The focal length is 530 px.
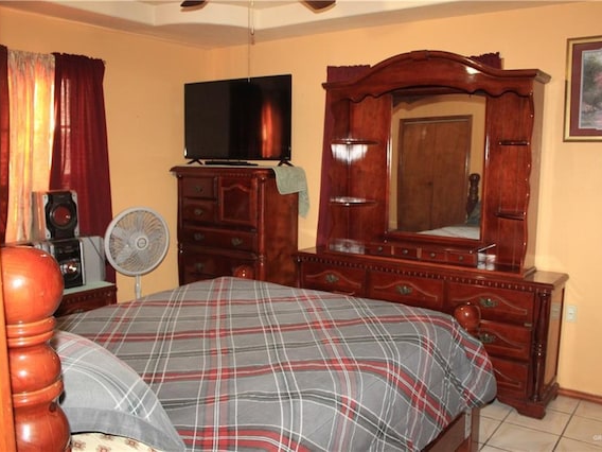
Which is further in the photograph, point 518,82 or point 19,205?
point 19,205

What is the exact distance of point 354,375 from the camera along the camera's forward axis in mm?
1636

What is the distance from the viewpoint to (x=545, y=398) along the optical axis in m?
3.05

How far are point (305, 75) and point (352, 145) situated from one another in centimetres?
82

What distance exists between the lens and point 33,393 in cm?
68

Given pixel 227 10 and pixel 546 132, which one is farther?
pixel 227 10

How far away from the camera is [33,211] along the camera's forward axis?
371cm

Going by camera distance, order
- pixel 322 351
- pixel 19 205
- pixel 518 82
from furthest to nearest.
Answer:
1. pixel 19 205
2. pixel 518 82
3. pixel 322 351

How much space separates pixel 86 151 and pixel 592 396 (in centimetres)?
384

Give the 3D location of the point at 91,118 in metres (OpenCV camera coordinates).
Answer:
(-1.56, -0.80, 4.02)

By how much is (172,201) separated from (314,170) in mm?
1367

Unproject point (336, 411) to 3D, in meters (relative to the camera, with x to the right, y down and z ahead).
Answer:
(0.10, 0.51, 1.48)

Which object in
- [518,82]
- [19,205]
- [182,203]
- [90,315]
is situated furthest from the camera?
[182,203]

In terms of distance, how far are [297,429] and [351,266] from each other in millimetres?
2274

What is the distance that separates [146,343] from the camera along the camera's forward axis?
1.95 m

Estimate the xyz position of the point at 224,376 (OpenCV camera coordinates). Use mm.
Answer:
(-237, 463, 1652)

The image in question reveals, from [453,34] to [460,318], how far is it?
2128mm

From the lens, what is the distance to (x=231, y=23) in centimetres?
404

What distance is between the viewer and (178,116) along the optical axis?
4.77m

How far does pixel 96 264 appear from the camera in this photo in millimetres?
3572

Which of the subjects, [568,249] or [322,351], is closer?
[322,351]

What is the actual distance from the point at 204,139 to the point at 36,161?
1.32 metres

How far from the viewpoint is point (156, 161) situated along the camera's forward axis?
4.63 metres
